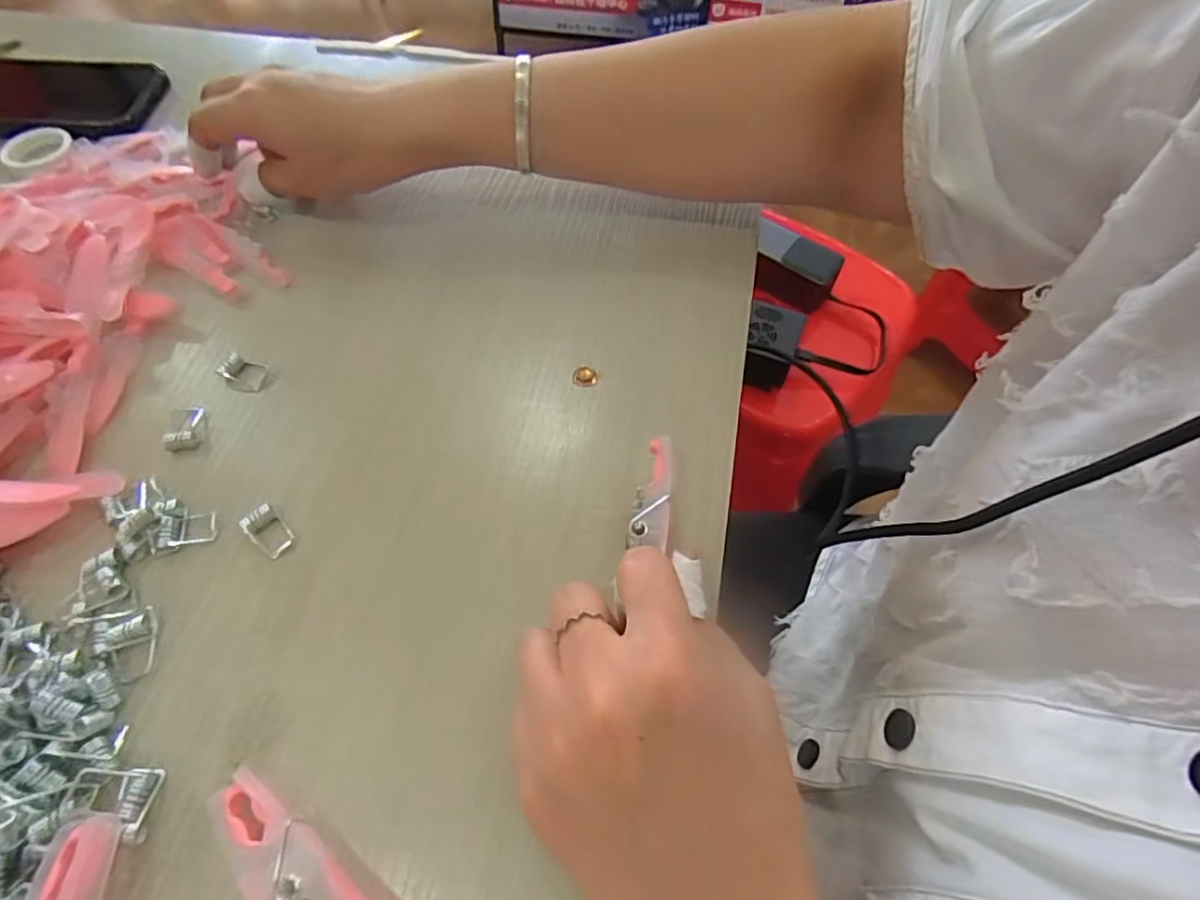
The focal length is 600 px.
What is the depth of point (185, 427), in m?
0.277
